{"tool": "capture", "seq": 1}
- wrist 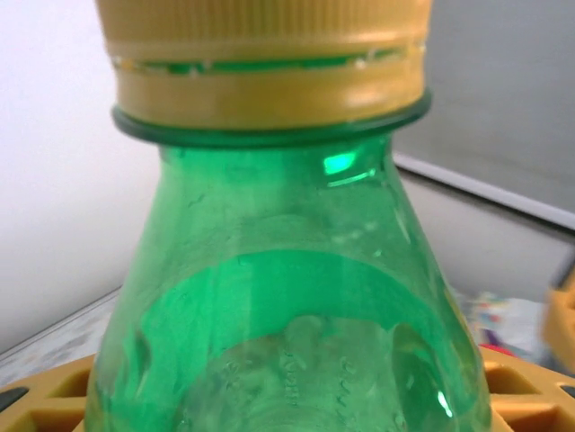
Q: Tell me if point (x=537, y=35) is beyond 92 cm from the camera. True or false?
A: False.
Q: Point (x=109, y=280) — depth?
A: 75.1 cm.
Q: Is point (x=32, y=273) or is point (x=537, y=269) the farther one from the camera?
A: Point (x=537, y=269).
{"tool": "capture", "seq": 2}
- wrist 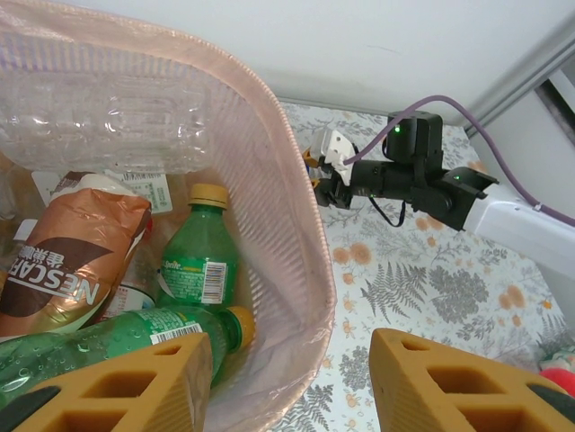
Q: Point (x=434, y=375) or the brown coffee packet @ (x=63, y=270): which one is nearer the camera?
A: Point (x=434, y=375).
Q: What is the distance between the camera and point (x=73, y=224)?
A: 20.5 cm.
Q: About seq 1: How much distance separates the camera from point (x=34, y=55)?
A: 49.7 cm.
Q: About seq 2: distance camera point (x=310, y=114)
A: 72.0 cm.
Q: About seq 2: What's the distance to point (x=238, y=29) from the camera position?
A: 59.9 cm.
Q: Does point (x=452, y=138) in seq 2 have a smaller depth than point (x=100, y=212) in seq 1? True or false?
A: False.
